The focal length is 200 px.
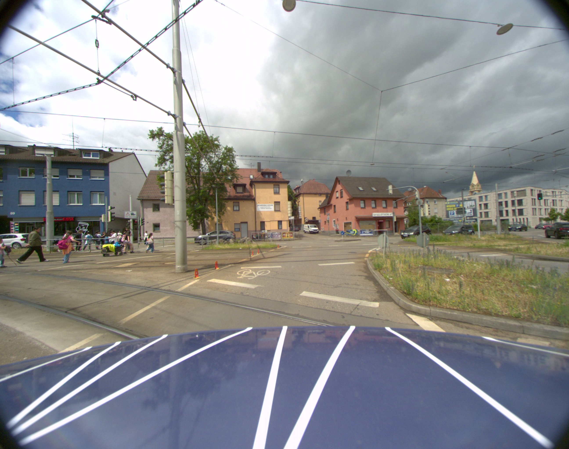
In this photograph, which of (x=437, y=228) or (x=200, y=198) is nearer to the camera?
(x=200, y=198)

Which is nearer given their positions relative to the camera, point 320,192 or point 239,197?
point 239,197

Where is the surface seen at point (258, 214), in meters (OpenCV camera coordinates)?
(-3.96, -1.79, 28.97)

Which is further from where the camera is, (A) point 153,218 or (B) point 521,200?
(B) point 521,200

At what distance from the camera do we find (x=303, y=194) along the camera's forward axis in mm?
57390

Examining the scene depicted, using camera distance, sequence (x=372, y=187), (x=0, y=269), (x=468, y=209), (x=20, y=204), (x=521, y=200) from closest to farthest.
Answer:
1. (x=0, y=269)
2. (x=20, y=204)
3. (x=372, y=187)
4. (x=468, y=209)
5. (x=521, y=200)

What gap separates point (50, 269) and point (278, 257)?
967 centimetres

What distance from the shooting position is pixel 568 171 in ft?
61.4

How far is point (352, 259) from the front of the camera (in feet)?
33.0

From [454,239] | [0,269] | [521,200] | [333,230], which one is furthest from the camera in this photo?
[521,200]

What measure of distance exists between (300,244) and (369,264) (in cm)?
1167

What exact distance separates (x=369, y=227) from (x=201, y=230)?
26249 millimetres

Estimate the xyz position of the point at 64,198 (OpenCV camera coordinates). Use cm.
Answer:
(-2608, -328, 2359)

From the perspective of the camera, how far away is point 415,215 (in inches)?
1572

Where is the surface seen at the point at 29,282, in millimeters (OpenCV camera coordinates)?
(-8130, 1760, 6351)

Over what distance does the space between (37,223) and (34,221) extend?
396 mm

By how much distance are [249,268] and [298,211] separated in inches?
2099

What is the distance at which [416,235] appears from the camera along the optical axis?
75.2 ft

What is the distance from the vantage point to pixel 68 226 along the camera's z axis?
2391cm

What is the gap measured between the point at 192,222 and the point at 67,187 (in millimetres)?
15891

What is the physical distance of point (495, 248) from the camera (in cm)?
1349

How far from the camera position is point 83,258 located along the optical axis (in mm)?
11502

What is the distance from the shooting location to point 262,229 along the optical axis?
2932 cm
